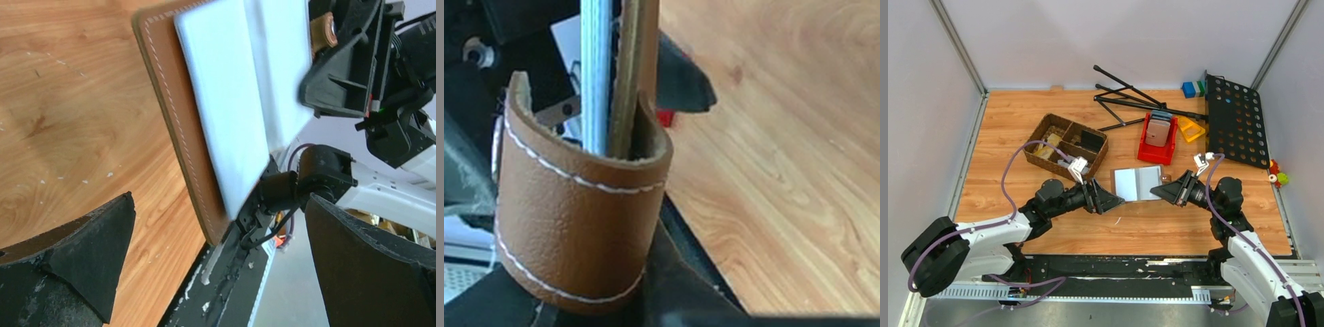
Compute the depth of the brown tab clasp @ <582, 204> in camera coordinates.
=> 0.089 metres from the camera.
depth of the surface at <644, 315>
=> Approximately 0.087 metres.
What's the range from the camera to the surface at <521, 53>?
=> Roughly 0.316 metres.
Find the distance between the brown tab clasp @ <582, 204> and the surface at <662, 7>.
=> They're about 0.570 metres apart.
